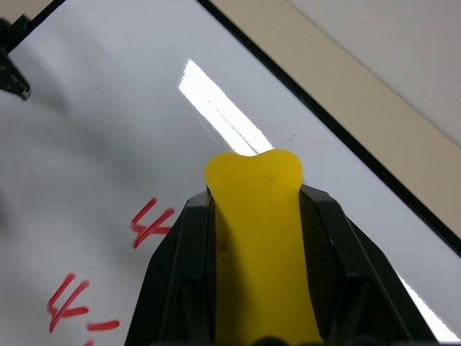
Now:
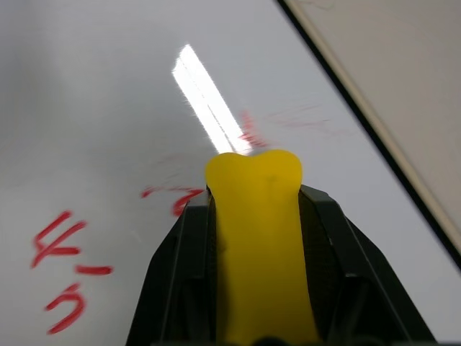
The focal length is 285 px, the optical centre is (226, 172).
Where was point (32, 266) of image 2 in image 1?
[50, 330]
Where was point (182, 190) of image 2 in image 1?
hidden
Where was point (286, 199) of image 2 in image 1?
moved
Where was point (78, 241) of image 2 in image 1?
[84, 301]
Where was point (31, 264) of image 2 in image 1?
[49, 328]
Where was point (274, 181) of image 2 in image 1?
moved
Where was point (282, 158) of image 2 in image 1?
moved
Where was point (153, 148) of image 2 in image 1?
[136, 199]
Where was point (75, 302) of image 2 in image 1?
out of view
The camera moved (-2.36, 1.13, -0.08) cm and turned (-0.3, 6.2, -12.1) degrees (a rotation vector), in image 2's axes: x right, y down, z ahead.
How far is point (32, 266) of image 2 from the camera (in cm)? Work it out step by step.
Match in image 1: (50, 330)
Lens distortion: small
With the camera's turn undone = (50, 330) rotated by (0.3, -6.2, 12.1) degrees = (-28, 294)
Parallax in x = -28 - 32 = -60 px
Pixels from centre = -28 - 226 = -254 px
Depth = (focal length * move right - pixels from centre * move ahead) / parallax = (285 * (-2.36) - (-254) * (-0.08)) / (-60) = (-672.6 - 20.32) / (-60) = -692.92 / (-60) = 11.5 cm
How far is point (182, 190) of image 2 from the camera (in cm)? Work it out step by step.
Match in image 1: hidden, so can't triangulate
Depth ~ 12.0 cm
